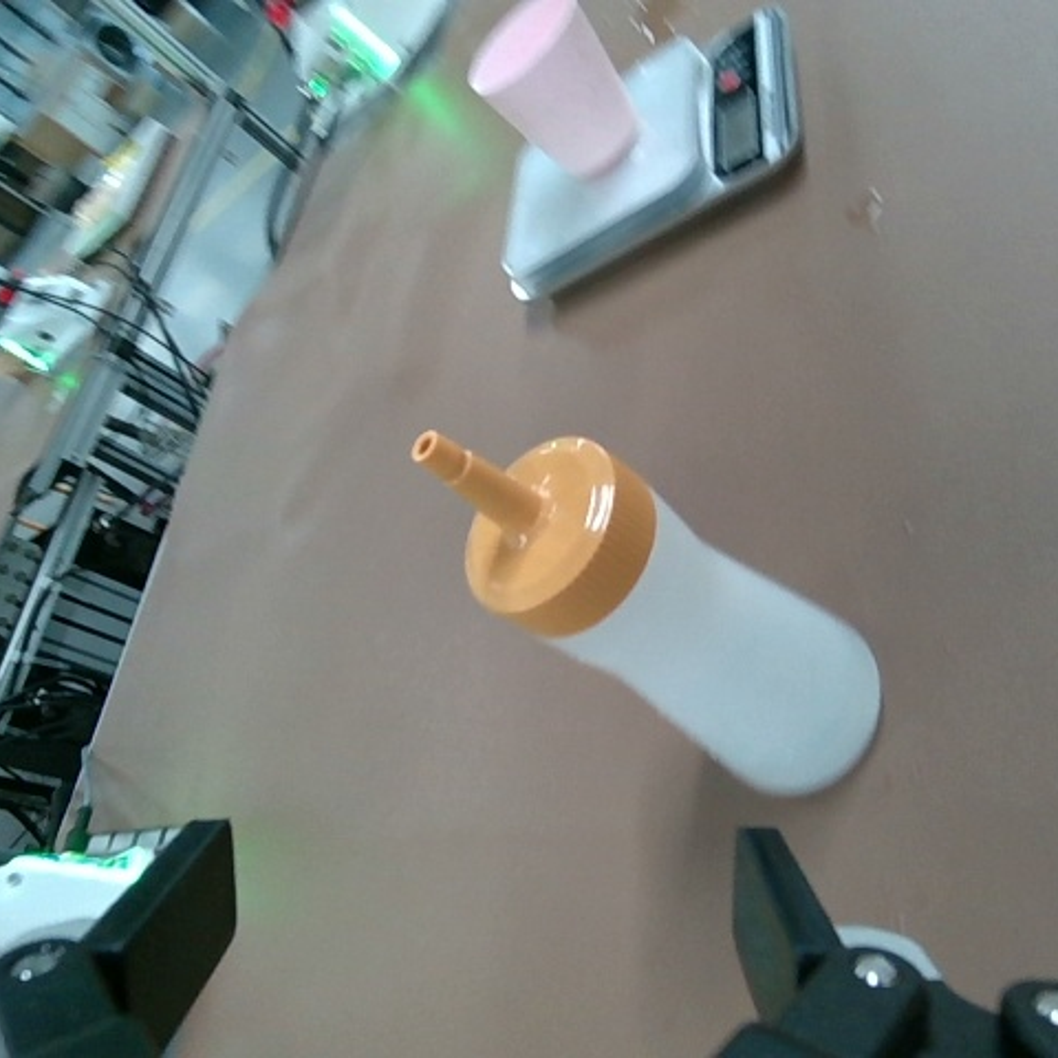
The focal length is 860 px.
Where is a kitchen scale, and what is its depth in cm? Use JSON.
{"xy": [721, 120], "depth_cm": 50.0}
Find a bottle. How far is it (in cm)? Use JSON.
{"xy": [578, 556], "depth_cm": 20.9}
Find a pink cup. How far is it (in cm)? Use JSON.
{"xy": [545, 71], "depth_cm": 46.9}
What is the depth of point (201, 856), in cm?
13.5
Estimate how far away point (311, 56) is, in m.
1.033
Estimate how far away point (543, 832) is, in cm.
38.1
